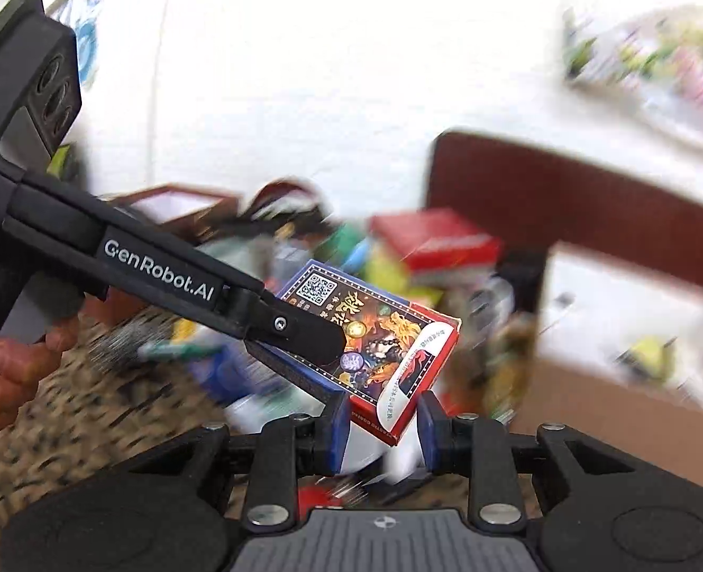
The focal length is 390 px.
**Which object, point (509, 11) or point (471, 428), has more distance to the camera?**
point (509, 11)

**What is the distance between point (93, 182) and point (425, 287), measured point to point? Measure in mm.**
about 1057 millimetres

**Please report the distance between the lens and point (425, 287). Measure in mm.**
about 383 millimetres

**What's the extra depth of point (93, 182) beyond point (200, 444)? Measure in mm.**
about 875 millimetres

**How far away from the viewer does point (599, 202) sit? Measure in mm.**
about 437 millimetres

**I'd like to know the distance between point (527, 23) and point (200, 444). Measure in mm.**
about 590 millimetres

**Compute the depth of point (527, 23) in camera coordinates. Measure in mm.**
about 419 millimetres

